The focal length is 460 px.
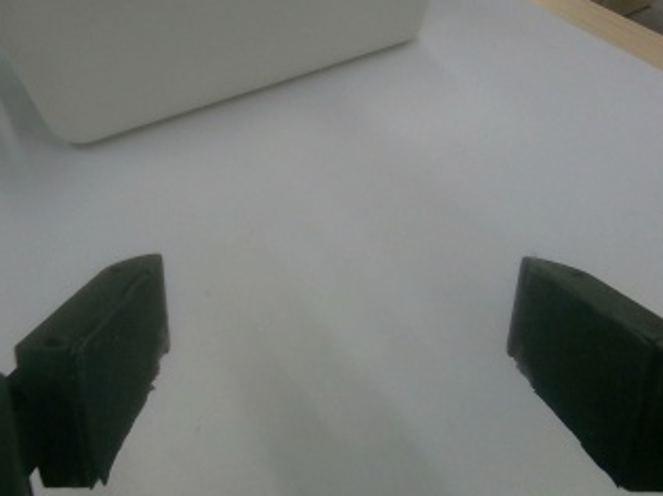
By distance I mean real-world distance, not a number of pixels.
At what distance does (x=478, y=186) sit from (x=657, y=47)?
26.4cm

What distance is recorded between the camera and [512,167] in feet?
0.878

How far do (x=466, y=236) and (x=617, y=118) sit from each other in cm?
15.0

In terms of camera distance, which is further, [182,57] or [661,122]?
[661,122]

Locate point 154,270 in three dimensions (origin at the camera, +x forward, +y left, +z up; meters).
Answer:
(0.091, 0.036, -0.004)

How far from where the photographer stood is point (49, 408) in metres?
0.063

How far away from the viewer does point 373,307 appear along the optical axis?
0.207 metres

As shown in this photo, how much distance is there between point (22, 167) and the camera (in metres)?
0.240

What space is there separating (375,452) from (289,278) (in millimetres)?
83

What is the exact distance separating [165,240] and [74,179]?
6.9cm

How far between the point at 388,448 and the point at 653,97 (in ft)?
0.966

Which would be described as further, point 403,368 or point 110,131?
point 110,131

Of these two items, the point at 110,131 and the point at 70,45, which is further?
the point at 110,131

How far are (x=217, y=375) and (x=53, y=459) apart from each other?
0.120 m

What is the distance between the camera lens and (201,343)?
19.0 centimetres

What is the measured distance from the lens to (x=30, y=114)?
265 millimetres

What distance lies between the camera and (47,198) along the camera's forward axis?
8.99 inches

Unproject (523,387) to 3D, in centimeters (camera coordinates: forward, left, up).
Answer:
(19.0, -7.7, -5.7)

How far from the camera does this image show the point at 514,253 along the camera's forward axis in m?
0.231

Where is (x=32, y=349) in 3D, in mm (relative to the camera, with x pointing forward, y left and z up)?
(61, 42, -14)

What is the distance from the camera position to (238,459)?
0.542ft

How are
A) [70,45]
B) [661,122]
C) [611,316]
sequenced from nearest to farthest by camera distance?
[611,316] → [70,45] → [661,122]

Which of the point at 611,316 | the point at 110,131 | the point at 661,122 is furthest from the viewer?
the point at 661,122
